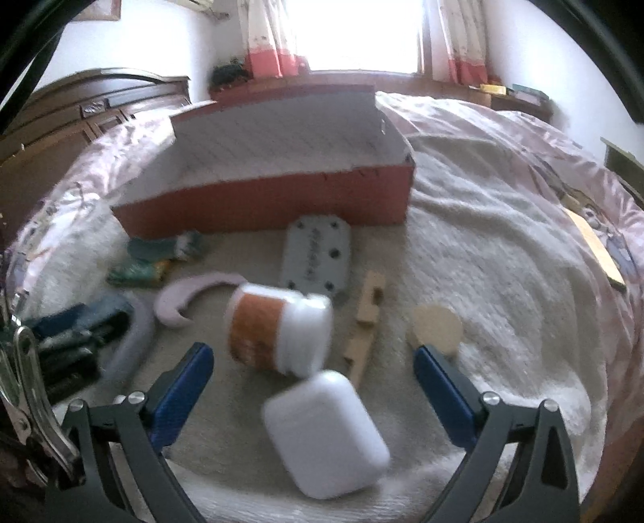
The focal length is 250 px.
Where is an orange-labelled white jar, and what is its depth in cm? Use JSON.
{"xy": [278, 330], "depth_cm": 10.0}
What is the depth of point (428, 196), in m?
0.21
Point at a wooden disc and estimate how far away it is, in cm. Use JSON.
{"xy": [435, 328], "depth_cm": 12.3}
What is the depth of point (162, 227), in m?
0.20
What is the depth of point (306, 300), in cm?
11.0
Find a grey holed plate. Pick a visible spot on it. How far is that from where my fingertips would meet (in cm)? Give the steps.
Where the fingertips would meet: at (313, 342), depth ≈ 12.9 cm
Grey holed plate: at (316, 254), depth ≈ 15.8 cm
Ahead = object depth - fingertip depth = 15.8 - 12.9 = 2.9 cm
Right of the fingertips ≈ 0.2 cm
Down from the fingertips ≈ -5.0 cm
Total distance = √(ahead² + right² + down²) = √(2.9² + 0.2² + (-5.0)²) = 5.8 cm
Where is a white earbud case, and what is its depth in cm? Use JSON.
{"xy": [326, 435], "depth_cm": 7.8}
